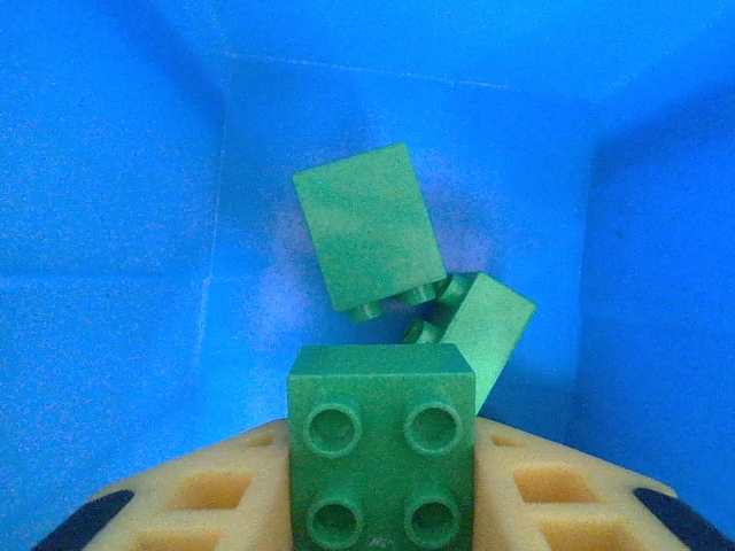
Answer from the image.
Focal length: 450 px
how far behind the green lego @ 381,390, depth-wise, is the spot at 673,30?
Relative to the camera, the spot at 673,30 is deeper than the green lego @ 381,390 by 39 millimetres.

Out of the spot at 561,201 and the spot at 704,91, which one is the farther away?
Depth comparison of the spot at 561,201 and the spot at 704,91: the farther is the spot at 561,201.

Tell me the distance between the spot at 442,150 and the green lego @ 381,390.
The estimated distance from the green lego @ 381,390 to the spot at 442,150 is 100 millimetres.

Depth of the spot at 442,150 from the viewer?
Seen from the camera, the spot at 442,150 lies at a depth of 151 millimetres.

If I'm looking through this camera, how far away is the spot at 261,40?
The depth of the spot at 261,40 is 138 millimetres.

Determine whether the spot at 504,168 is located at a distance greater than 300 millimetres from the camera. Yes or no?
No

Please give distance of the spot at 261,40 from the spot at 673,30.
The distance of the spot at 261,40 from the spot at 673,30 is about 114 millimetres.

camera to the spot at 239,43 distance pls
The spot at 239,43 is at a depth of 140 millimetres.

